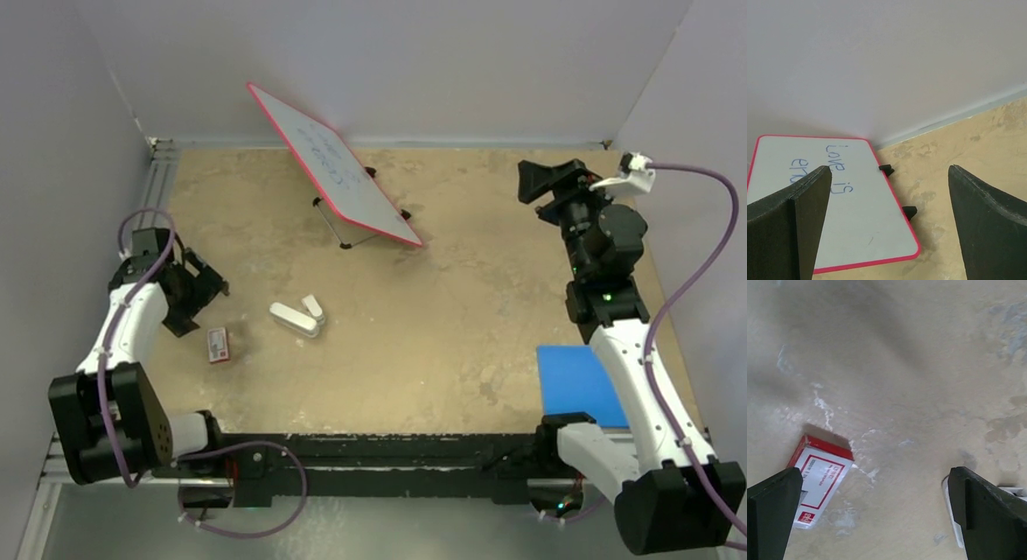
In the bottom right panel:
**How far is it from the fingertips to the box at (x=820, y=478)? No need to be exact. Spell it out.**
seven centimetres

